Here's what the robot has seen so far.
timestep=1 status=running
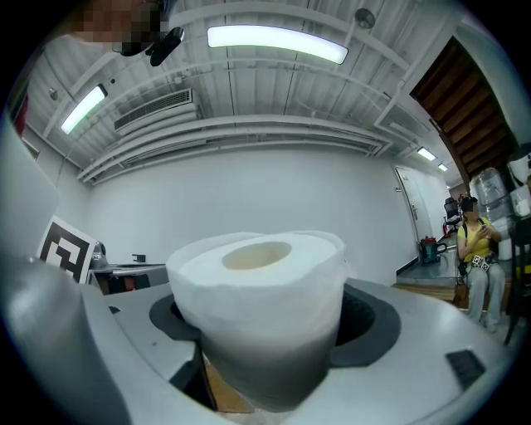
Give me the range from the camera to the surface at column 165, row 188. Roughly 1.58 meters.
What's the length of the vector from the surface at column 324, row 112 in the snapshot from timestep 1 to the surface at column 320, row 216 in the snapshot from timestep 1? Roughly 1.68 meters.
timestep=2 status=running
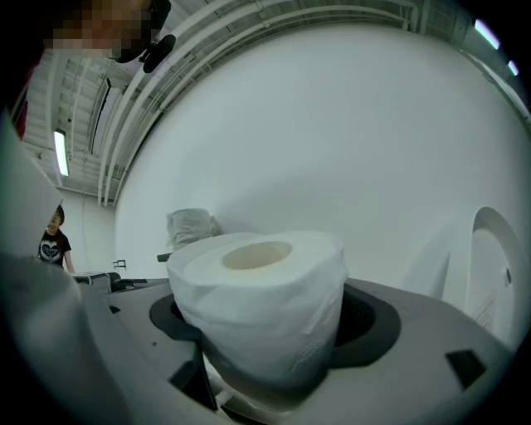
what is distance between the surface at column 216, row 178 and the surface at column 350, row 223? Roughly 0.41 meters.
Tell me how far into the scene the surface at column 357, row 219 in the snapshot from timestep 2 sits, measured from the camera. Roughly 0.23 meters.
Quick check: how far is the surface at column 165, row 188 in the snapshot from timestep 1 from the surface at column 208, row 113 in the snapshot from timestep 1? Roughly 1.29 meters.
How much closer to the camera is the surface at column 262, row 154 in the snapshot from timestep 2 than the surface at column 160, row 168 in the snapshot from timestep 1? 1.33 meters.
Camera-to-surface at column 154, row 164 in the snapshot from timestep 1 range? Roughly 1.67 meters.
